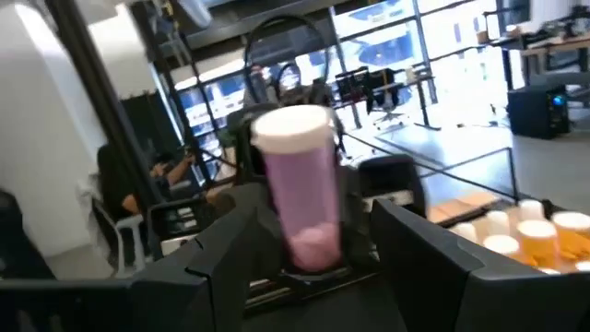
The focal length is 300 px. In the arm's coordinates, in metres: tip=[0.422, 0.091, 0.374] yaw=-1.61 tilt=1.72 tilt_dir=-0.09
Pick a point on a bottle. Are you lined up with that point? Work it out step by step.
Bottle: at (303, 188)
Where the gripper would land, going straight down: (321, 215)
Error right in the picture ≈ -0.003 m
Error up in the picture ≈ -0.004 m
Picture right, in the arm's axes = (cos(yaw), sin(yaw)) = (cos(-1.61), sin(-1.61)) = (-0.039, -0.999)
Picture up, in the arm's axes = (-sin(yaw), cos(yaw)) = (0.999, -0.039)
Move = error right × picture right + error up × picture up = -0.003 × (-0.039, -0.999) + (-0.004) × (0.999, -0.039) = (-0.004, 0.003) m
Target = tip + move = (0.422, 0.091) + (-0.004, 0.003) = (0.418, 0.094) m
Distance to move = √((-0.004)² + 0.003²) = 0.005 m
Lined up (within 0.02 m)? 0.005 < 0.02, so yes
